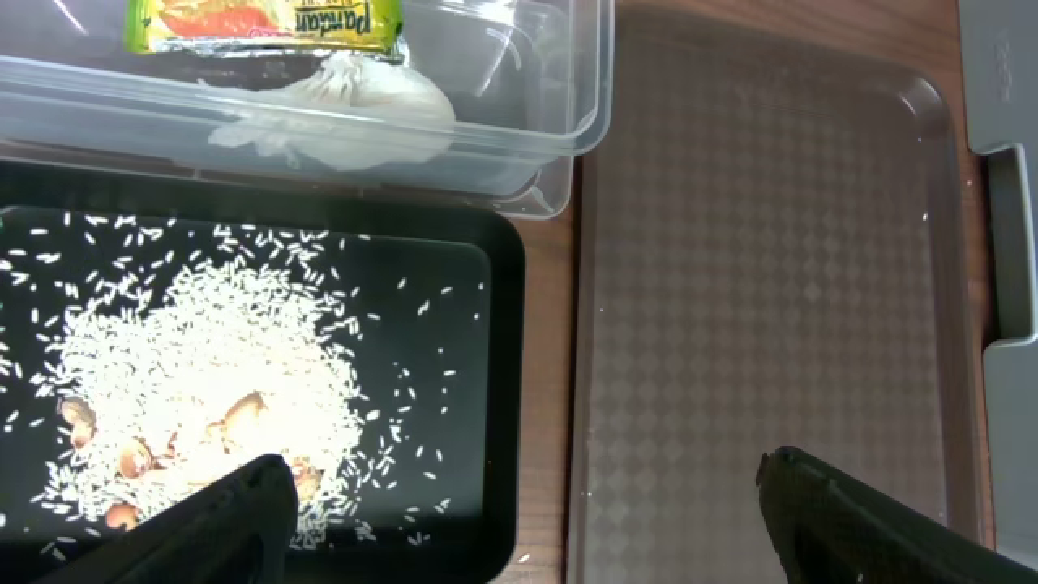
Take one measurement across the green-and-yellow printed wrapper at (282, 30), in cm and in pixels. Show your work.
Actual span: about 13.4 cm
Edge pixels: (127, 30), (401, 30)
Apparent span = 401 - 127 = 274 px
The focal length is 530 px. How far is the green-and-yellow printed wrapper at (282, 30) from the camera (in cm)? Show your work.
Distance from the camera = focal length * actual span / apparent span = 530 * 13.4 / 274 = 25.9 cm
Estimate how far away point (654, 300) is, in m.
0.333
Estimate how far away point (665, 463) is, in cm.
32.1
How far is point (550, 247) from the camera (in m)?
0.320
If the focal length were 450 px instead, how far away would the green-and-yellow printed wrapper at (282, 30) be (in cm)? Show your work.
Distance from the camera = focal length * actual span / apparent span = 450 * 13.4 / 274 = 22.0 cm
